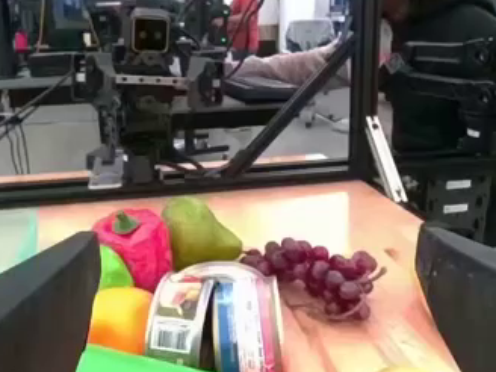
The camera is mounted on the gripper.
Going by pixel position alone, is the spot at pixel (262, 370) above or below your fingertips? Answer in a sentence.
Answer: The spot at pixel (262, 370) appears below the fingertips in the image.
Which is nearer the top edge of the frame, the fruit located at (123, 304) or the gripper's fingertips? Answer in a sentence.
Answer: The gripper's fingertips are nearer the top of the frame than the fruit located at (123, 304).
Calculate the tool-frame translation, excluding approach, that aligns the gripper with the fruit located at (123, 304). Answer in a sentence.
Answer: Move the gripper 7.5 cm to the left and 16.0 cm down.
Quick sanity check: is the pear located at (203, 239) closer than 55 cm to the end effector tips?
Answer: Yes
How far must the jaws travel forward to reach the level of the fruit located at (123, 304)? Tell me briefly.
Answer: Something like 19.6 cm.
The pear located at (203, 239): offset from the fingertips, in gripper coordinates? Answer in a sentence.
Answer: Using the gripper's own axes, the move from the fingertips to the pear located at (203, 239) is 2.1 cm to the left, 19.0 cm down and 34.6 cm forward.
